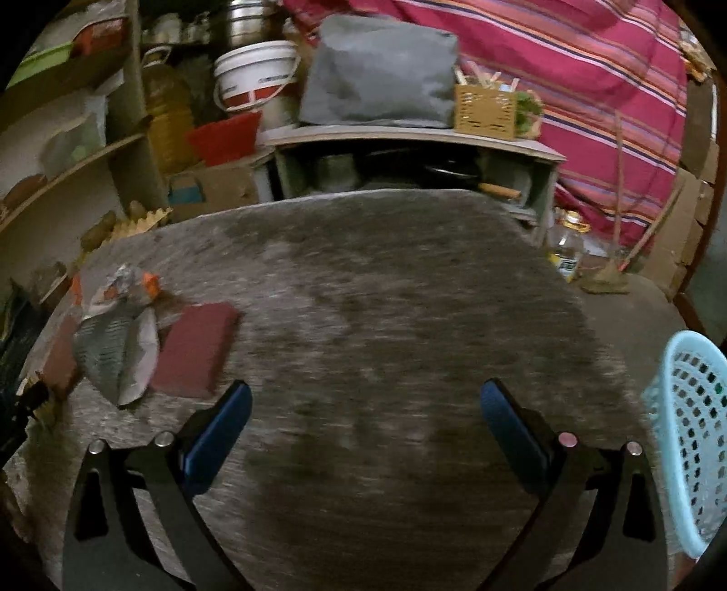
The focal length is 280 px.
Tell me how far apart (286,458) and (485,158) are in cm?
86.6

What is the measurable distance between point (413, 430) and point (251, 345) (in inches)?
5.03

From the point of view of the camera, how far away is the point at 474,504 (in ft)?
0.338

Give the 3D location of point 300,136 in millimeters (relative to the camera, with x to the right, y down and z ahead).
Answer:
(-167, -420, 624)

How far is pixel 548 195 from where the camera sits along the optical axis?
57.5 centimetres

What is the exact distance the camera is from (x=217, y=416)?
0.078 meters

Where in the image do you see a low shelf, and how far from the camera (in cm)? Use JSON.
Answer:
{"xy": [409, 137], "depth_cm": 56.7}

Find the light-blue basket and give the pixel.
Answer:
[691, 432]

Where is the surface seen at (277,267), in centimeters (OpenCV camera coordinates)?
(-8.5, -3.1, 26.3)

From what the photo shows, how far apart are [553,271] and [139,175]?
0.986m

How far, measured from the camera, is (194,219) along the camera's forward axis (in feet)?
1.161

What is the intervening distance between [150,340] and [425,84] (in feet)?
2.449

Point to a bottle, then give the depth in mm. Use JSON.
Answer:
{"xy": [566, 250], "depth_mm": 816}

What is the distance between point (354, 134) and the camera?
0.590 metres

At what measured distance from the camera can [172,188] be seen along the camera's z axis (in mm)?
634

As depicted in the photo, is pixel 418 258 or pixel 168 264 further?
pixel 168 264

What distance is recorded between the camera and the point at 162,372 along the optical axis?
0.527ft

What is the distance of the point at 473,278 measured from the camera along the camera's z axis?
0.228 metres

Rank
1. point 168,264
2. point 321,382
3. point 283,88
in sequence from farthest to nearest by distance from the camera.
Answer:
point 283,88, point 168,264, point 321,382
